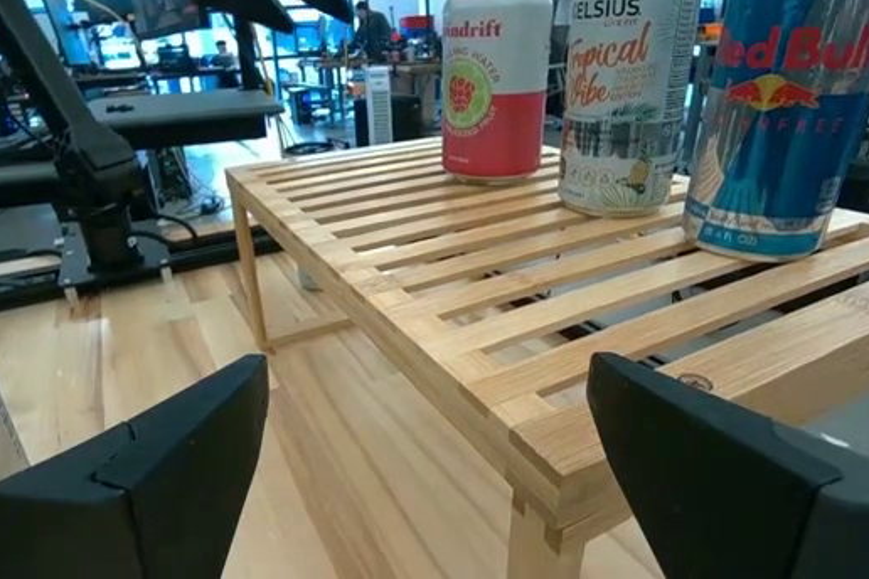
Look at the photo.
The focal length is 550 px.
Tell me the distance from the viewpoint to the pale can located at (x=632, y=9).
9.3 inches.
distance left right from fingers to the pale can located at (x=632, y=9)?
Right: 3.9 inches.
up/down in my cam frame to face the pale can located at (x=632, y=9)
Up.
